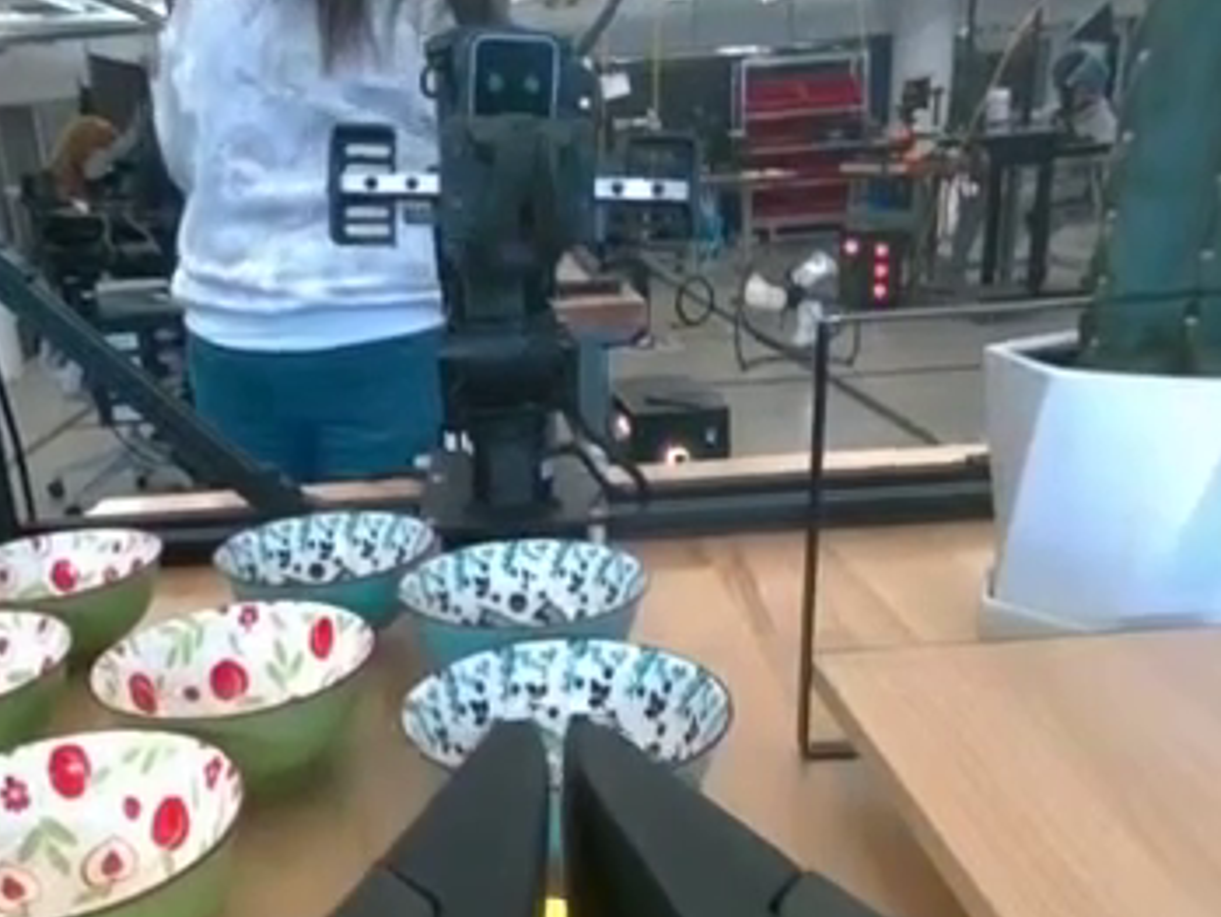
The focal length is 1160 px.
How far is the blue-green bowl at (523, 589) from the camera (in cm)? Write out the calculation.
Physical size ≈ 11.6 cm
Opposite edges: (409, 613), (644, 577)
Apparent size = √((644 − 409)² + (613 − 577)²) = 238 px
Depth = focal length × physical size ÷ apparent size = 1160 × 11.6 ÷ 238 = 56.5 cm
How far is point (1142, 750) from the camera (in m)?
0.381
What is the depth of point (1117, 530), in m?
0.502
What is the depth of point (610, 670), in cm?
46.6
